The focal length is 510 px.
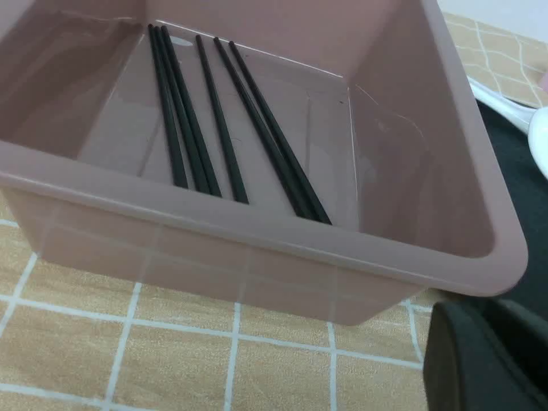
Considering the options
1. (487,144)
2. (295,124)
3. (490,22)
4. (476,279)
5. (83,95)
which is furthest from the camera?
(490,22)

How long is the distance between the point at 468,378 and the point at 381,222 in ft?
0.70

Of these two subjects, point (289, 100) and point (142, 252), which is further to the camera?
point (289, 100)

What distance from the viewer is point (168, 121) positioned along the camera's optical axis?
0.33 metres

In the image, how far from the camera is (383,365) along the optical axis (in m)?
0.25

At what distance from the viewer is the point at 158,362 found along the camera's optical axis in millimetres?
220

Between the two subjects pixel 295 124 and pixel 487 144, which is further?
pixel 295 124

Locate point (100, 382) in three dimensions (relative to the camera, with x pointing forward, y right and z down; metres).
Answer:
(0.207, -0.070, 0.071)

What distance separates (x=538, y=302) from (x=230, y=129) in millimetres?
222

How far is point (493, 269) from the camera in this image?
18.6 centimetres

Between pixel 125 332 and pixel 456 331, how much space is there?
162 millimetres

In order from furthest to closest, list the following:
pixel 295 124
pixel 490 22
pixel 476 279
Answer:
pixel 490 22 > pixel 295 124 > pixel 476 279

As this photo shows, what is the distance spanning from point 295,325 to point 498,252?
0.10 meters

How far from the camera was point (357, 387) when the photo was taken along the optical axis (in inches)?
9.51

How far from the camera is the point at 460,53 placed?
1.736 ft

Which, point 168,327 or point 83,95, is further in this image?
point 83,95

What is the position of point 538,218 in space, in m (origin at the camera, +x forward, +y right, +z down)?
(0.373, 0.191, 0.009)

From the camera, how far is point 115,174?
0.538 ft

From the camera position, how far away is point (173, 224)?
0.16 m

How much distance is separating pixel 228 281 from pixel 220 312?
2.8 centimetres

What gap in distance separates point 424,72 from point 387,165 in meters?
0.06

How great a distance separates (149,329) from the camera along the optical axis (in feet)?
0.75

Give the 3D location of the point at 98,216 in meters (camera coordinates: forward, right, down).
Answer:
(0.183, -0.062, 0.004)
